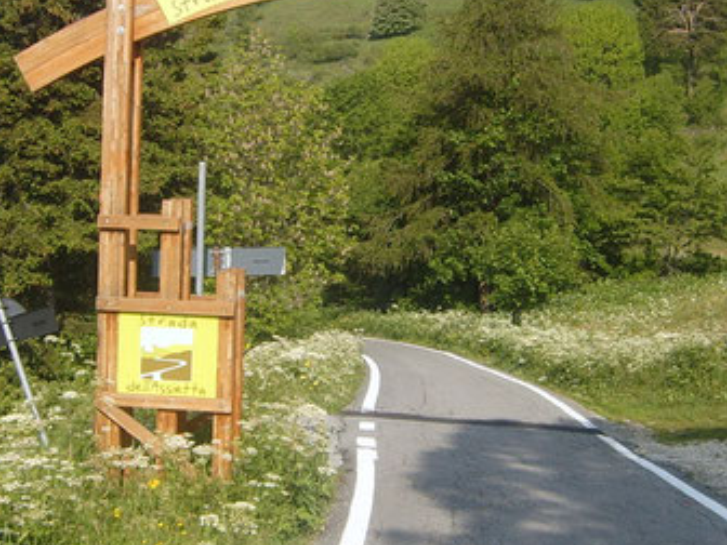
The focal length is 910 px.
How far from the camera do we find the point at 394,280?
46530mm

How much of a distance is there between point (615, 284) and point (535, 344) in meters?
16.9

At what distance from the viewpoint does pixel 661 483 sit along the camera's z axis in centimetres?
908

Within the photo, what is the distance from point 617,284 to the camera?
126 ft

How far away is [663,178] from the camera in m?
40.9

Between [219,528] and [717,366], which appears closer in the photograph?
[219,528]

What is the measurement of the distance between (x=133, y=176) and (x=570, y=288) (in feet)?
104

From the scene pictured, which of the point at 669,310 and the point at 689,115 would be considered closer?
the point at 669,310

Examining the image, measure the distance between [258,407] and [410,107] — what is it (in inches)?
1279

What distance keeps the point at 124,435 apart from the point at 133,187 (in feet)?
6.90

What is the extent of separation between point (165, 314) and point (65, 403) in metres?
3.35

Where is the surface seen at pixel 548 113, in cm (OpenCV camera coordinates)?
(742, -645, 3769)

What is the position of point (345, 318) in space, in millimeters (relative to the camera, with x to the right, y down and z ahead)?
(-865, 2088, 41288)

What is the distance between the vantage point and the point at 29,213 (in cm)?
2426

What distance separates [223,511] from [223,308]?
1.64 metres

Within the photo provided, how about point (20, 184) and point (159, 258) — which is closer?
point (159, 258)

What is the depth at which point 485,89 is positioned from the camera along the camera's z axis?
3795 cm

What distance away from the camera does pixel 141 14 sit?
24.9 ft

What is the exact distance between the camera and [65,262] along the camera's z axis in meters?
25.9

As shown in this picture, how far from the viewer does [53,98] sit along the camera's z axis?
24.2 m

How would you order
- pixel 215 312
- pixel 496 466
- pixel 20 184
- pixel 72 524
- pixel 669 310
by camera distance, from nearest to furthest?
pixel 72 524 → pixel 215 312 → pixel 496 466 → pixel 20 184 → pixel 669 310

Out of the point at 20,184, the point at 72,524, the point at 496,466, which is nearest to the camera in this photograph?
the point at 72,524

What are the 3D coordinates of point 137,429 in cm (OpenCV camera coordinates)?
(-176, 122, 700)
